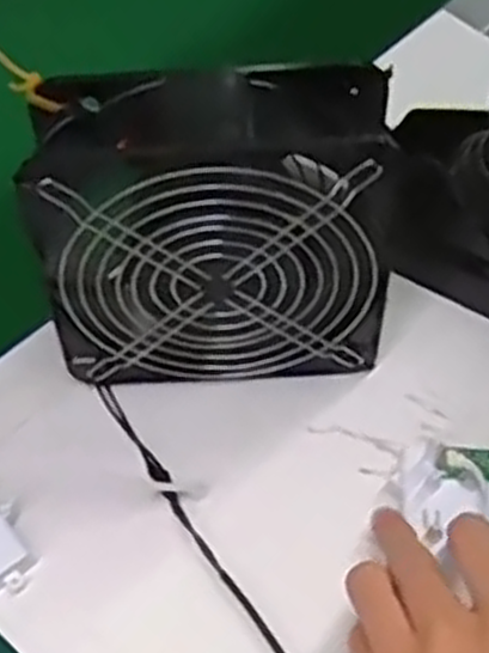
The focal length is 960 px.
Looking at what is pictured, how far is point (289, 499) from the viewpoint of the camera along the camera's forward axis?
43.1cm

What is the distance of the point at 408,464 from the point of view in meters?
0.427

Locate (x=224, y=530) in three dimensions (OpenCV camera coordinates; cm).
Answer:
(-0.9, 8.9, 41.9)

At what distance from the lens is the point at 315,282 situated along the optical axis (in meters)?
0.414

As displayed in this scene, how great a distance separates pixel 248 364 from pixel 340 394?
0.048m

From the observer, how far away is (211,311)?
428mm

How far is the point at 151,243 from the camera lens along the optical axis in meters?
0.392

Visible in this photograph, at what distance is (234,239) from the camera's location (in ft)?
1.294

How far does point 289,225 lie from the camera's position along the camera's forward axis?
389 mm

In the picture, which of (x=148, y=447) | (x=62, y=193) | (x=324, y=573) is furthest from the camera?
(x=148, y=447)

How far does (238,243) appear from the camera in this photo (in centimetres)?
39.6

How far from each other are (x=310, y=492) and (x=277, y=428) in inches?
1.42

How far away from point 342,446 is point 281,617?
0.091 meters

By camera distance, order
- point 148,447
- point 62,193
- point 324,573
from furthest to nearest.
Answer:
point 148,447
point 324,573
point 62,193

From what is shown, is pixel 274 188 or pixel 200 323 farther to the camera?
pixel 200 323

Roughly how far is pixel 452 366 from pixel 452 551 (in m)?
0.136

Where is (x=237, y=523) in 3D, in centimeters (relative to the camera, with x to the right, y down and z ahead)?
(-0.3, 8.6, 42.2)

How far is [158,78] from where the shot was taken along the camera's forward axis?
15.35 inches

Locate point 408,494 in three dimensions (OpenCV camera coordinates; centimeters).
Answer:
(7.1, 7.3, 42.1)

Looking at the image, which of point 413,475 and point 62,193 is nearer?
point 62,193

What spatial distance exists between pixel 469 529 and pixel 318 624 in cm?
7.4

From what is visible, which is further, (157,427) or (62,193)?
(157,427)

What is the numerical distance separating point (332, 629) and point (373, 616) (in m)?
0.048
